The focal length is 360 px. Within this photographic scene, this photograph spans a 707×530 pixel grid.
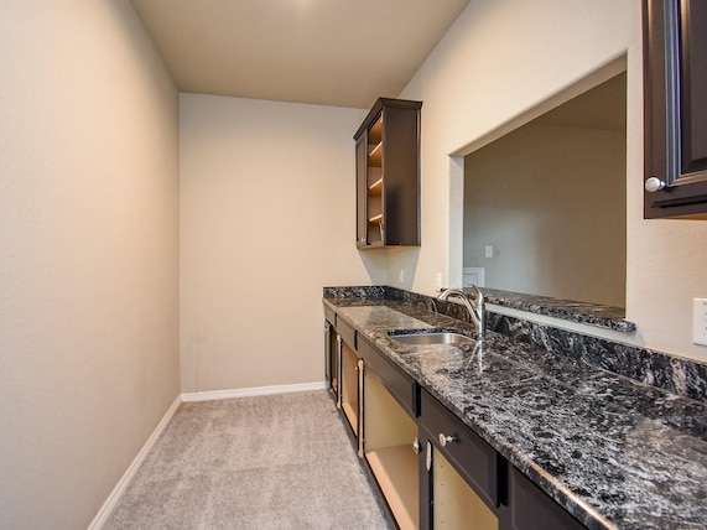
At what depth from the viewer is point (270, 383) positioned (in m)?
3.31

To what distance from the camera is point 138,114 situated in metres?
2.16

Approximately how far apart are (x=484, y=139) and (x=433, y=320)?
1073mm

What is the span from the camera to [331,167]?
3.42 m

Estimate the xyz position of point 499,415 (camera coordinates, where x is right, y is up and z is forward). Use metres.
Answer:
(0.35, -0.36, 0.86)

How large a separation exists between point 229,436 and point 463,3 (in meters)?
3.10

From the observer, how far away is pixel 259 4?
6.60 ft

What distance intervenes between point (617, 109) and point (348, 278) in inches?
109

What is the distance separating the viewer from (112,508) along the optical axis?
1.73 meters

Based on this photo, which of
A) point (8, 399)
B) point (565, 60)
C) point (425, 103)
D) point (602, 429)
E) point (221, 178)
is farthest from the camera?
point (221, 178)

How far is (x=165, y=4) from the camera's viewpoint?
2.01m

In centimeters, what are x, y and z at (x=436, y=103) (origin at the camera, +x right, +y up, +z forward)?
(57, 110, 243)

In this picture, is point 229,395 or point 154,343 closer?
point 154,343

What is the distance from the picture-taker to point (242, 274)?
3.24m

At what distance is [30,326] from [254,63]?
2258 mm

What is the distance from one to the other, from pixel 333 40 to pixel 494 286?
8.38ft

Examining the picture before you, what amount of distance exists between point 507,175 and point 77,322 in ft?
11.4

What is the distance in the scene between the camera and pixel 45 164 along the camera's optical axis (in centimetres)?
127

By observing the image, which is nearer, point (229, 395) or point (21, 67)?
point (21, 67)

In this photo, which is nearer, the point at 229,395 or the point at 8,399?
the point at 8,399

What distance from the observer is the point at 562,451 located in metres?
0.69

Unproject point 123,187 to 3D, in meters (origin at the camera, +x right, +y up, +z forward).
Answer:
(-1.27, 0.43, 1.95)

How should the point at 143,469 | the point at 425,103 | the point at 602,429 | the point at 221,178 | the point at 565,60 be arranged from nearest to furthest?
the point at 602,429 → the point at 565,60 → the point at 143,469 → the point at 425,103 → the point at 221,178
